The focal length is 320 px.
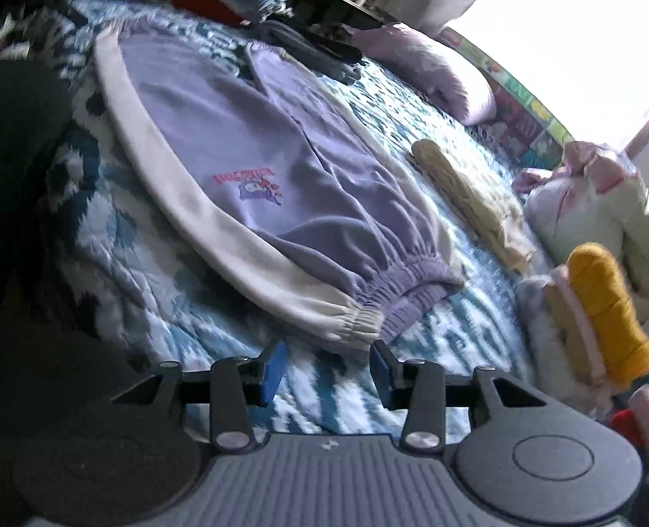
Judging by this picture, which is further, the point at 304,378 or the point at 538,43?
the point at 538,43

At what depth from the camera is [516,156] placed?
1530 millimetres

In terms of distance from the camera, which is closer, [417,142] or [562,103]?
[417,142]

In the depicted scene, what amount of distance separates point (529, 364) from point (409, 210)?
249mm

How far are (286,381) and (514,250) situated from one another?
1.485 ft

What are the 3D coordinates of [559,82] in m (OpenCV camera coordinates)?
(1.340, -1.052, 1.256)

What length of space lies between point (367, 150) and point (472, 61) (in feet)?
5.616

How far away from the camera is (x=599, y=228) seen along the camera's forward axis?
0.611 m

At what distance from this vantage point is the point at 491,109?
4.751 feet

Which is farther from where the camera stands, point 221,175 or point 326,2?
point 326,2

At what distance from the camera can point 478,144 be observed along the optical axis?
4.093ft

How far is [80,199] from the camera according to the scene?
0.579 feet

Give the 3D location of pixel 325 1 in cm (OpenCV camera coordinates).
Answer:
(-0.1, -183.3, 169.9)

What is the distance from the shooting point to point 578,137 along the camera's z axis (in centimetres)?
128.1

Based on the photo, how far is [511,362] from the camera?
1.010ft

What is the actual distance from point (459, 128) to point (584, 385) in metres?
1.186

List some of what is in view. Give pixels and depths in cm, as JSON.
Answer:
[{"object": "gathered waistband", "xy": [375, 306], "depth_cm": 22.6}, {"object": "blue-and-white quilt", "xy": [114, 272], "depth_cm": 16.2}]

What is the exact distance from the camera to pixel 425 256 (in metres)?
0.289
